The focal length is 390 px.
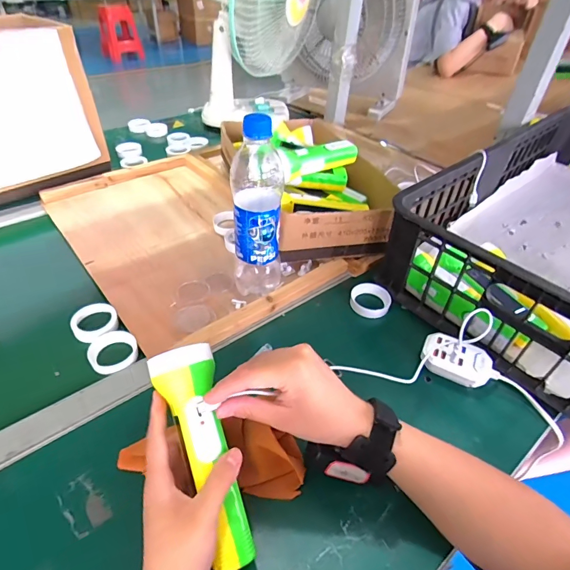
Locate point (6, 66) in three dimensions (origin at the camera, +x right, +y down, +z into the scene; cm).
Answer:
(-43.9, -34.5, 60.9)

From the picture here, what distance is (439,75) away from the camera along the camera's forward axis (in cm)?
158.8

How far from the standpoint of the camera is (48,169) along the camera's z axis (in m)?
0.706

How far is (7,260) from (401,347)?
0.734 metres

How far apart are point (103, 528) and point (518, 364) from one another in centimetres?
46.7

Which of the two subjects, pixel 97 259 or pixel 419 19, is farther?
pixel 419 19

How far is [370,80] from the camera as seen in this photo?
1.097m

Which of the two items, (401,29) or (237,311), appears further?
(401,29)

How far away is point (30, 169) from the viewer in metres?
0.691

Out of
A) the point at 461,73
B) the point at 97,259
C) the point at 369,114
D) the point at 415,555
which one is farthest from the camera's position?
the point at 461,73

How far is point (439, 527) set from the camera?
1.039ft

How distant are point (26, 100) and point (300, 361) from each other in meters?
0.677

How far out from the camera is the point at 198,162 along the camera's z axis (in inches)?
32.55

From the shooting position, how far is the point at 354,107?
1.180 meters

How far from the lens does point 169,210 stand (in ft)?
2.293

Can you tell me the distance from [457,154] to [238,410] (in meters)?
1.017

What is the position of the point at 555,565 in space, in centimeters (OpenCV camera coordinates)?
(19.8, 20.5, 28.3)

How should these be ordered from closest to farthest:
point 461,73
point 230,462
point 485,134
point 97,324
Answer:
point 230,462 < point 97,324 < point 485,134 < point 461,73

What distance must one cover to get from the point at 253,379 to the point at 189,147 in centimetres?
75.2

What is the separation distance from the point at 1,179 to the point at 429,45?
1.667m

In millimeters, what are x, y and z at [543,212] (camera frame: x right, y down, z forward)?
(500, -140, 745)

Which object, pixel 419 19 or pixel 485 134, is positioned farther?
pixel 419 19

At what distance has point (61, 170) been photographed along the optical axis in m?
0.717
